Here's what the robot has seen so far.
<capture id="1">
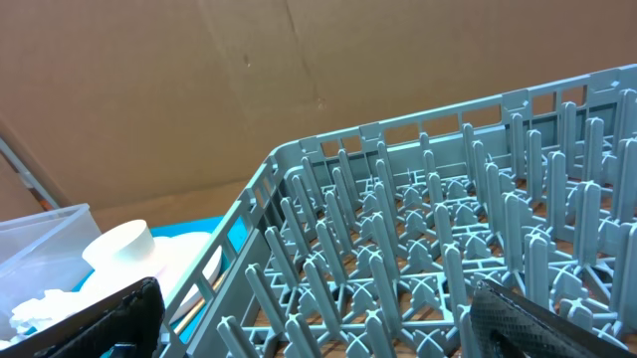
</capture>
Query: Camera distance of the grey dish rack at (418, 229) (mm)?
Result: 360 mm
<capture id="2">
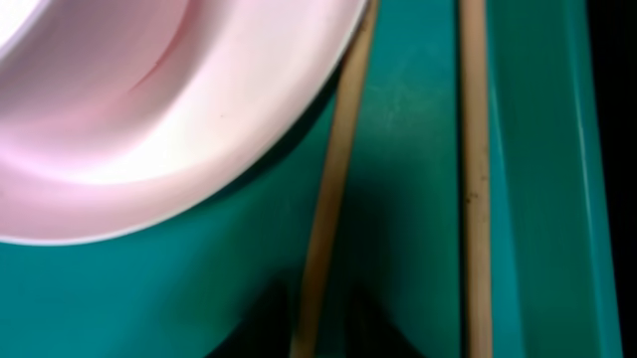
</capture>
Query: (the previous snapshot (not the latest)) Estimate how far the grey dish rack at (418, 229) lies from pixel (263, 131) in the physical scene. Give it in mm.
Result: 392 mm
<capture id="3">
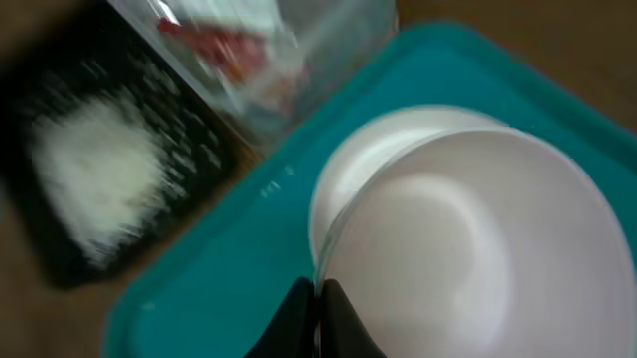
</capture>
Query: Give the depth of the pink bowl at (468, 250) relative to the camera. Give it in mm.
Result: 152 mm
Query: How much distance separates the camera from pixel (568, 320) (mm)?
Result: 135 mm
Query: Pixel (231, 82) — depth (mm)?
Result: 274 mm
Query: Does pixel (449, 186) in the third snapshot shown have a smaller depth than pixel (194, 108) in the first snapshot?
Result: yes
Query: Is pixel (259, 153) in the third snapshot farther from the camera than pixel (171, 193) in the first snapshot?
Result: no
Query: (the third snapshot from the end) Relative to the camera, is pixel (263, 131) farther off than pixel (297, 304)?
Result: yes
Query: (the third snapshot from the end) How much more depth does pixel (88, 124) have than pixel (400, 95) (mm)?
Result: 180 mm
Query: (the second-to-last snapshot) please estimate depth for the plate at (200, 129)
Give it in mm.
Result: 99 mm
